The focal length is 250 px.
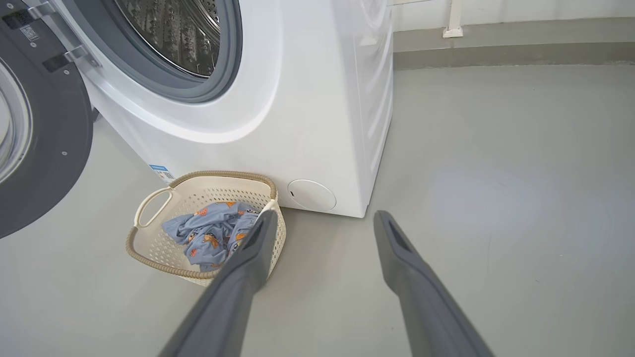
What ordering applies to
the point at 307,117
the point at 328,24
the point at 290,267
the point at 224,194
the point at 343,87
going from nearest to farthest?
1. the point at 328,24
2. the point at 343,87
3. the point at 307,117
4. the point at 290,267
5. the point at 224,194

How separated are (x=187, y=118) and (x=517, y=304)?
64.1cm

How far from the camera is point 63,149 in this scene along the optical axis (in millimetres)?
440

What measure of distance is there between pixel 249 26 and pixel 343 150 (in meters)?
0.21

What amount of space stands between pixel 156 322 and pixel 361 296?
0.40m

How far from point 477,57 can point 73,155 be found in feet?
3.92

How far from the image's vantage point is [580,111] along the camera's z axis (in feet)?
2.05

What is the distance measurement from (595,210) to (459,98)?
0.48 meters

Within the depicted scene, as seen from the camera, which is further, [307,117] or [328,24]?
[307,117]

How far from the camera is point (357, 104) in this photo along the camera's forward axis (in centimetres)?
36.6

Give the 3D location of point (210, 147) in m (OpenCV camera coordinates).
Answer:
(-0.215, -0.061, 0.493)

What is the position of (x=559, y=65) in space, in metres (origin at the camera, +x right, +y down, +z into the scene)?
(0.824, -0.383, 0.803)

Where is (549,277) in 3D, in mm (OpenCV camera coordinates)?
(366, 158, 376)

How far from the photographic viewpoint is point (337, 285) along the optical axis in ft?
1.45

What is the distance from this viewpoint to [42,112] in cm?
39.8

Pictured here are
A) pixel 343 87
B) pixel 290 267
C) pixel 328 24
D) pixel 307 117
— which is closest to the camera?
pixel 328 24

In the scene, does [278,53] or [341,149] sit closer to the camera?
[278,53]

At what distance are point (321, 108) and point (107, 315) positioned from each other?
0.61 m

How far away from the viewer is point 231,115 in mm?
432

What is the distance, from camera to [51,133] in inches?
16.42

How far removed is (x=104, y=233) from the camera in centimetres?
68.5

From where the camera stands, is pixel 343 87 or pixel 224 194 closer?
pixel 343 87

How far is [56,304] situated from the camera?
0.54m
